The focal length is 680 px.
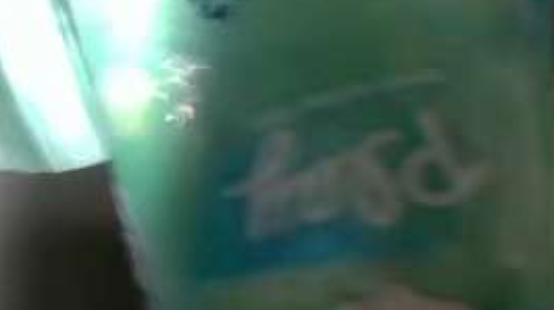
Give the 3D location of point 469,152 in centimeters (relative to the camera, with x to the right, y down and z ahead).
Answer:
(2.0, 0.0, 7.5)

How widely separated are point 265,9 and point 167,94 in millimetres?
13

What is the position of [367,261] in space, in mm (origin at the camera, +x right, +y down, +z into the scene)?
(10, 12, 76)

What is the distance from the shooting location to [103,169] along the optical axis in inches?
3.58

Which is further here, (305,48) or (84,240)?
(84,240)

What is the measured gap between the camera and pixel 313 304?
0.250 ft

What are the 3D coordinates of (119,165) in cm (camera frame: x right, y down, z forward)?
(-1.8, 0.1, 7.4)

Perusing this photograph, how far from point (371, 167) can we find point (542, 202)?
20mm

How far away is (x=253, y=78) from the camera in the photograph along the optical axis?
0.071 m

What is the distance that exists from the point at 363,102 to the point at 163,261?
0.028m

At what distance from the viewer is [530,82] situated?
0.076 metres

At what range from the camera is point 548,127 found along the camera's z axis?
78mm

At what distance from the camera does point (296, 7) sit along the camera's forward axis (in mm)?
70

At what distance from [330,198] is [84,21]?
1.27 inches

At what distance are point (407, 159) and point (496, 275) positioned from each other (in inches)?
0.69

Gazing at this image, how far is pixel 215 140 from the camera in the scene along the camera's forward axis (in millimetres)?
72

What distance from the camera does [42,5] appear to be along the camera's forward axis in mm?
76

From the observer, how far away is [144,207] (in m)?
0.073
